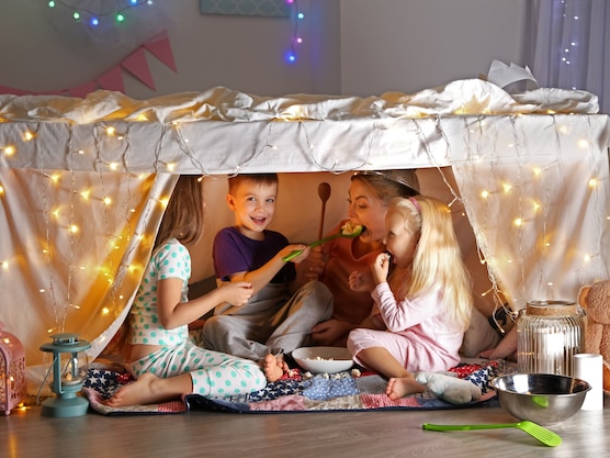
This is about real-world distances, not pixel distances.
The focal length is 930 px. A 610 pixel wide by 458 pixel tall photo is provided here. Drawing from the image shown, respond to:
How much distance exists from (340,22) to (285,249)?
206cm

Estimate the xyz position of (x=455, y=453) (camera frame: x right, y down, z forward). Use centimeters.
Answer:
(32, 48, 200)

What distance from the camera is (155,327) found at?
253 cm

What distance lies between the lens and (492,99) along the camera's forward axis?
269 cm

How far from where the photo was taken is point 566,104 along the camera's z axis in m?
2.72

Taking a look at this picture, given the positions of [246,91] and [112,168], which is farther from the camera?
[246,91]

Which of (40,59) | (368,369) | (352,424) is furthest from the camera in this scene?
(40,59)

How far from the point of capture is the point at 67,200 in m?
2.57

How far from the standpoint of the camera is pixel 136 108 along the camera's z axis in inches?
102

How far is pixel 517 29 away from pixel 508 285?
1.30 meters

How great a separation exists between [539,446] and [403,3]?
254 cm

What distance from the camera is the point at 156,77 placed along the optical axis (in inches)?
181

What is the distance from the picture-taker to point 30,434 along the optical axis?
2.19m

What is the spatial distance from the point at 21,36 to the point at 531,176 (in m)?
2.82

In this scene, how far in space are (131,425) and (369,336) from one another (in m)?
0.72

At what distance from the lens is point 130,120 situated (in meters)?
2.55

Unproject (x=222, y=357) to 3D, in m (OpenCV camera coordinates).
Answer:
(-0.22, 0.35, 2.50)

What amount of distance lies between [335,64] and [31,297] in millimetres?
2381

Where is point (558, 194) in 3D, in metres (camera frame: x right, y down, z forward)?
(0.73, -0.10, 2.69)

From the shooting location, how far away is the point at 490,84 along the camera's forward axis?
2706 millimetres

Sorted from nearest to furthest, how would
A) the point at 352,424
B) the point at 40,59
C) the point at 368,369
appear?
the point at 352,424 → the point at 368,369 → the point at 40,59

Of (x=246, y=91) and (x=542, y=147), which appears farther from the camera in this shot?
(x=246, y=91)

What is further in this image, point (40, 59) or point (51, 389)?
point (40, 59)
